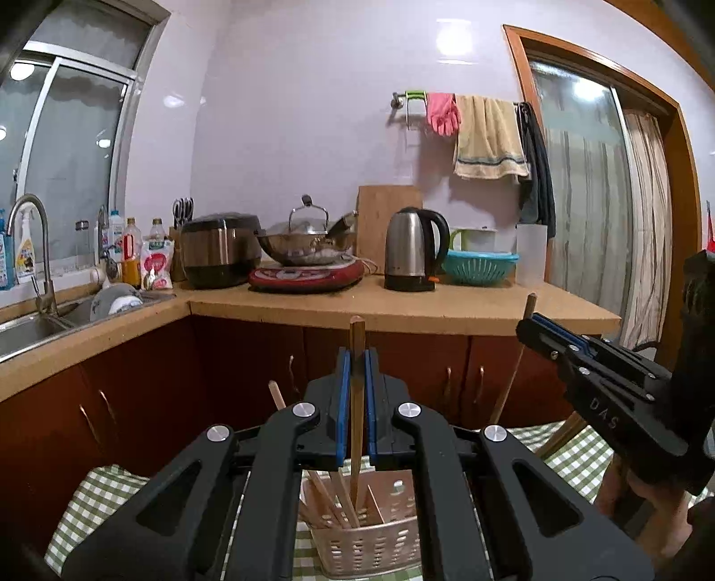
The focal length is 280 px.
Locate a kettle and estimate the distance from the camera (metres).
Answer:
(414, 248), 0.738 metres

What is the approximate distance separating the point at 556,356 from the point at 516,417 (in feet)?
1.902

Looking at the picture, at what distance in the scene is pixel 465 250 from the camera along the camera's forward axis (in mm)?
869

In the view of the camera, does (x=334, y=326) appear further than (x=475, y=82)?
No

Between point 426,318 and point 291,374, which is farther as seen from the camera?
point 291,374

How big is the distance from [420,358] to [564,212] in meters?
1.273

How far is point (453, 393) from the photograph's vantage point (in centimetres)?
57.4

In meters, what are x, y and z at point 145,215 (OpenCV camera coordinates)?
(-1.002, -0.346, 0.980)

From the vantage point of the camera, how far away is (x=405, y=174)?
104.2 cm

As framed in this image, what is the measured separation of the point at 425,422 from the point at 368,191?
1082 mm

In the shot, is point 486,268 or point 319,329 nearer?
point 319,329

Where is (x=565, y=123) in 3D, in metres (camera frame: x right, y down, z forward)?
(1.193, -0.947, 1.022)

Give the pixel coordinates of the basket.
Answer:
(371, 543)

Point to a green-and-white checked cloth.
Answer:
(101, 496)

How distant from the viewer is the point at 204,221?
0.751 m

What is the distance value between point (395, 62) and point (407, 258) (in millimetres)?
973

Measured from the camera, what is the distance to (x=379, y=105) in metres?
1.001

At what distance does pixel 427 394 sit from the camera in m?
0.584

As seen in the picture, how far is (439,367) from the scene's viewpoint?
0.567 metres

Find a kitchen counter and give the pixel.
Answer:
[402,304]

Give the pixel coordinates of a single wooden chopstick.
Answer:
(356, 429)

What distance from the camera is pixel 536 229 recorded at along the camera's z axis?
0.752m
